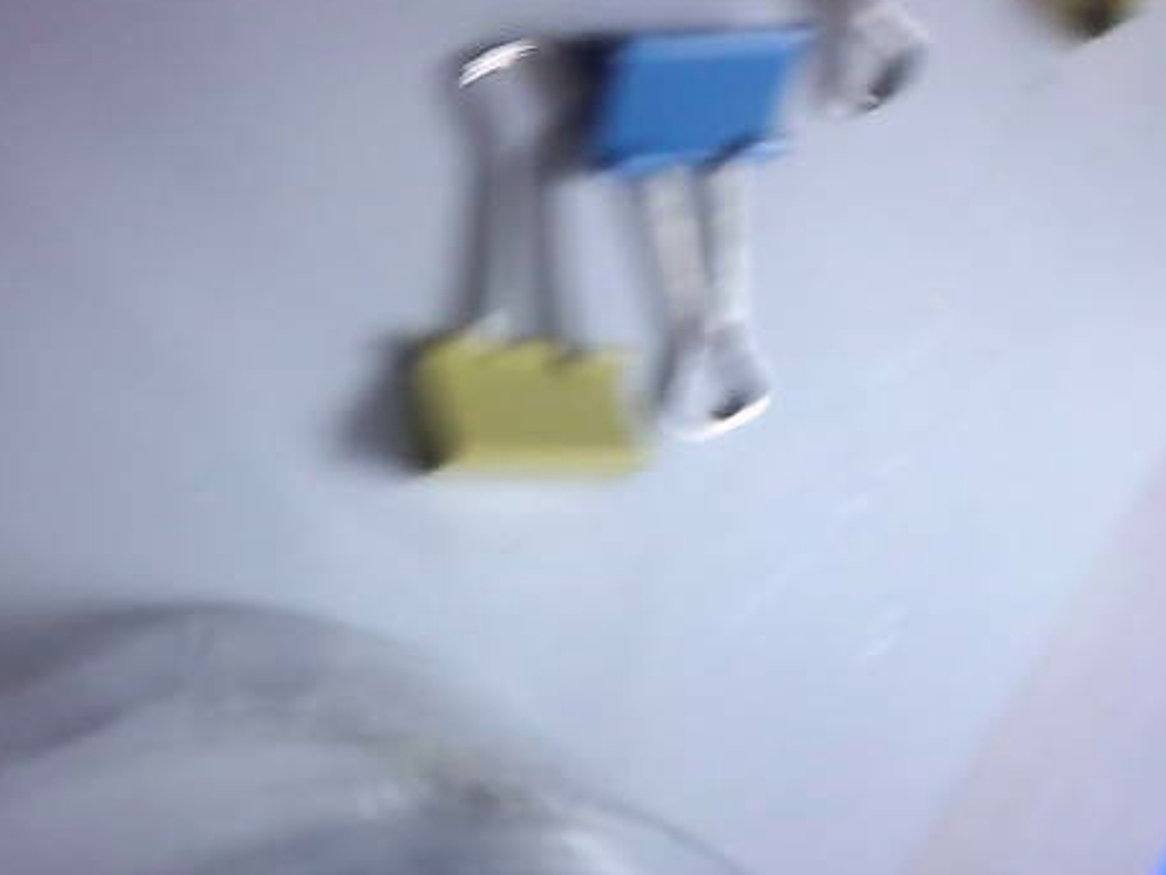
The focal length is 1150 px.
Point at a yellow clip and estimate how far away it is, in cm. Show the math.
Location: (506, 409)
Edge pixels: (416, 401), (622, 408)
Apparent size = √((622 - 416)² + (408 - 401)²) = 206 px
Physical size ≈ 2.5 cm
Depth = focal length · physical size / apparent size = 1150 · 2.5 / 206 = 14.0 cm
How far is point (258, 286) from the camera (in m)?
0.12
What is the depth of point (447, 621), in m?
0.14
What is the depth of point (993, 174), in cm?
17.4
